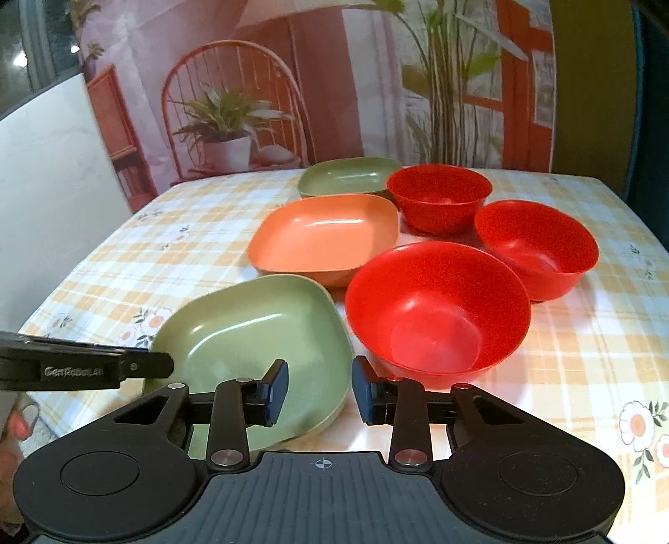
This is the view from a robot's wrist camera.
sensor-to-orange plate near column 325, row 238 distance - 346 mm.
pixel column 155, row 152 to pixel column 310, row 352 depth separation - 561 mm.
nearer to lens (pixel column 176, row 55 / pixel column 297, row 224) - Pixel column 297, row 224.
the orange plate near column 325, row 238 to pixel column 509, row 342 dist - 232 mm.
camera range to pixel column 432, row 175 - 354 mm.
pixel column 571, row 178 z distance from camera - 411 mm.
